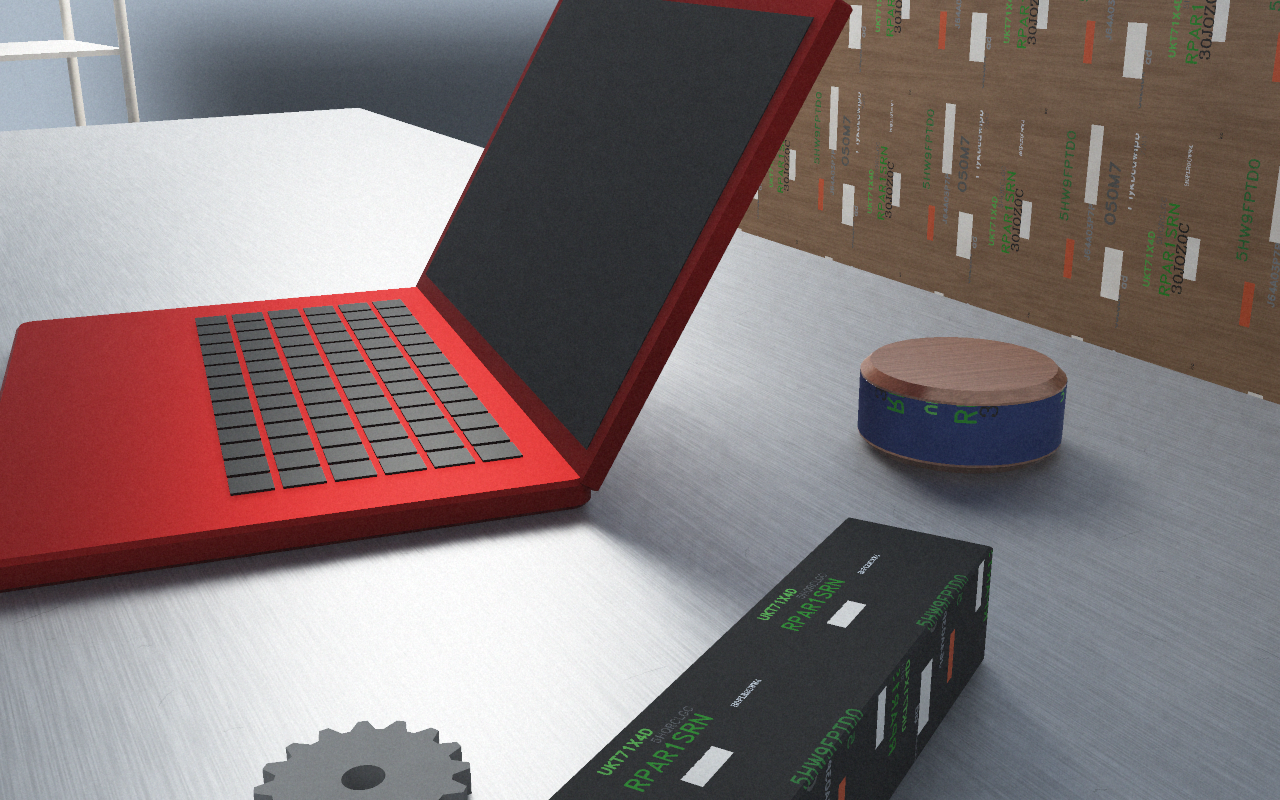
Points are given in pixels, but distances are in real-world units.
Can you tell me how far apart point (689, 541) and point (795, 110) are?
0.529 feet

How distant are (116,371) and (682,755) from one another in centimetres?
44.8

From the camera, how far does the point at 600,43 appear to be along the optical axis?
694mm

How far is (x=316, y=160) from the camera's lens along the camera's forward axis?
52.97 inches

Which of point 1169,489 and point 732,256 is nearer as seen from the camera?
point 1169,489

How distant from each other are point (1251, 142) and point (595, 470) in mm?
681

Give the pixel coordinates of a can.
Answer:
(961,404)

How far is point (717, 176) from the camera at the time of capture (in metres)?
0.520

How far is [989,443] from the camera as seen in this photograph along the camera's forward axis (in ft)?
1.788

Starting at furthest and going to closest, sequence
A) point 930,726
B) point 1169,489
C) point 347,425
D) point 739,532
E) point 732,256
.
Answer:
point 732,256 > point 347,425 > point 1169,489 > point 739,532 > point 930,726

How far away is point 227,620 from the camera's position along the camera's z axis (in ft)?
1.441

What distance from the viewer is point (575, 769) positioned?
359mm

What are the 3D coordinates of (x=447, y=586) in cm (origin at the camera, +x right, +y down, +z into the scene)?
(-6.4, 6.2, 46.1)

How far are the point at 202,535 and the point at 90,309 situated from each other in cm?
38.9

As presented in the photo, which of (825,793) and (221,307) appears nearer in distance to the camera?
(825,793)

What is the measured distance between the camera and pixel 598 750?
36.8 centimetres

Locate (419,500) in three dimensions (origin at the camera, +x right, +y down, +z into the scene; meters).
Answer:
(-0.080, 0.037, 0.501)

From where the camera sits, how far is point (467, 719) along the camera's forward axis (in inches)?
15.06
